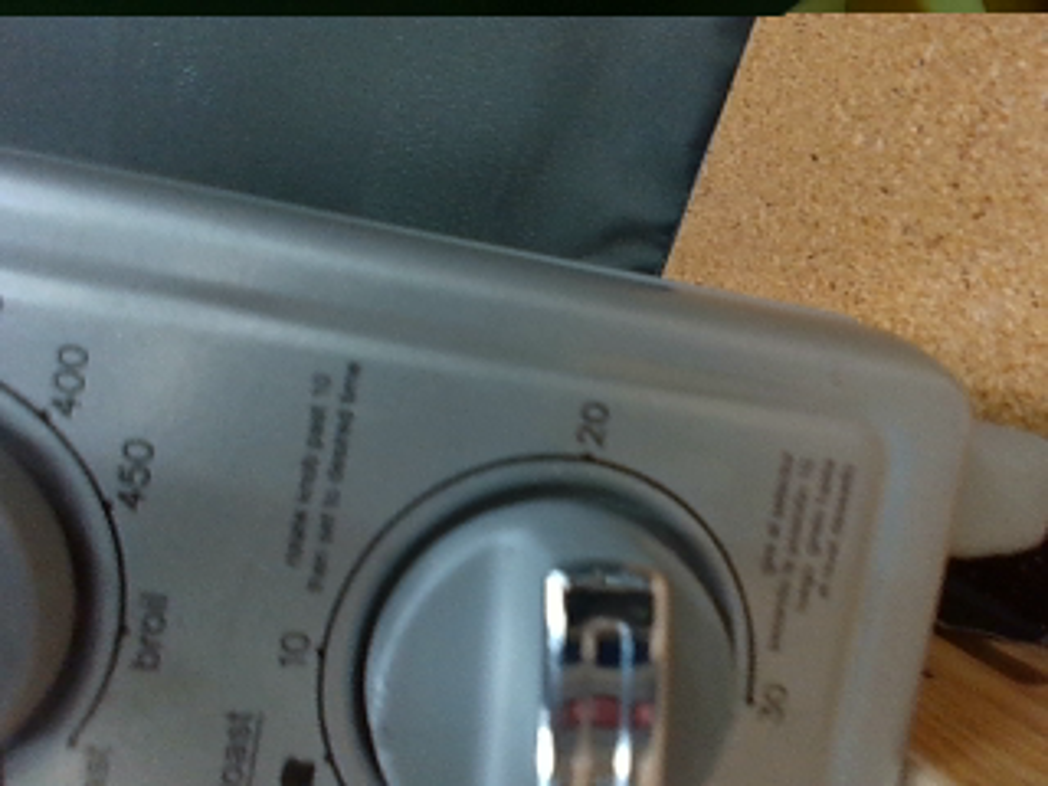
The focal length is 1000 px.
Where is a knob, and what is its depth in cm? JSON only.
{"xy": [551, 646], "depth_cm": 8.0}
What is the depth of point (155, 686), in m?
0.092
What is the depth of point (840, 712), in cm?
10.6
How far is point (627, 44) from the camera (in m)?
0.345
